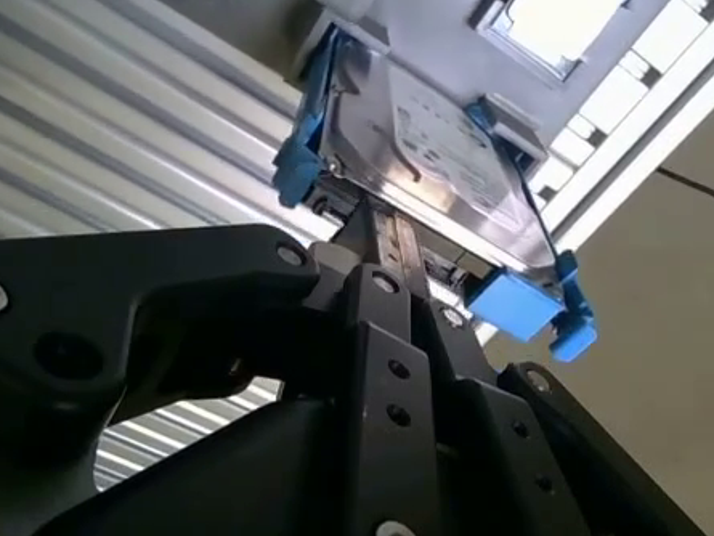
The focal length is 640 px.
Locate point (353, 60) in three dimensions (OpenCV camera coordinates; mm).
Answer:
(-1, -88, 270)

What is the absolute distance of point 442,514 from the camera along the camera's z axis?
0.077 meters

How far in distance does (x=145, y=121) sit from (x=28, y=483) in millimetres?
313

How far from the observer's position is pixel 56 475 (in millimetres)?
70

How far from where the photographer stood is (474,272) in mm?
207

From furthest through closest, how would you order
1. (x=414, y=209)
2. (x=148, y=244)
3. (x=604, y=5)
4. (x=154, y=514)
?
1. (x=604, y=5)
2. (x=414, y=209)
3. (x=148, y=244)
4. (x=154, y=514)

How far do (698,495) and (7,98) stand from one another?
219.8 centimetres

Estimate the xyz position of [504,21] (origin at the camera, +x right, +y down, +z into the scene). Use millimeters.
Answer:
(72, -119, 306)

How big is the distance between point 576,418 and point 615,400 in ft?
5.827

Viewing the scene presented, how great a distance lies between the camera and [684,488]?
1948mm

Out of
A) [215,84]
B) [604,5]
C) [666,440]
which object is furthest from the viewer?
[666,440]

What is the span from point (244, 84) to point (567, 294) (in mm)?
208

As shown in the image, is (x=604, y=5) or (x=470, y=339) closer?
(x=470, y=339)

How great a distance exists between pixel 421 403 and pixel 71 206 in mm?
344

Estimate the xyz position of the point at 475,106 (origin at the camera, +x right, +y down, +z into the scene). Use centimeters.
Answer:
(6.2, -8.4, 32.9)

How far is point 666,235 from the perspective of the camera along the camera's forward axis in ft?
4.693

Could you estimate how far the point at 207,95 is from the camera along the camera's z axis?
34.4 centimetres

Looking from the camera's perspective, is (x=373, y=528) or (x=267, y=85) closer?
(x=373, y=528)

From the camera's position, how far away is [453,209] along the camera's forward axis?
0.699 ft

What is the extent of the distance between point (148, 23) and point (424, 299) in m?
0.266

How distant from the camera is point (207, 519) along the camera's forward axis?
0.067m

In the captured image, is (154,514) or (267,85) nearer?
(154,514)

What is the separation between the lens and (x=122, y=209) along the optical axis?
380mm
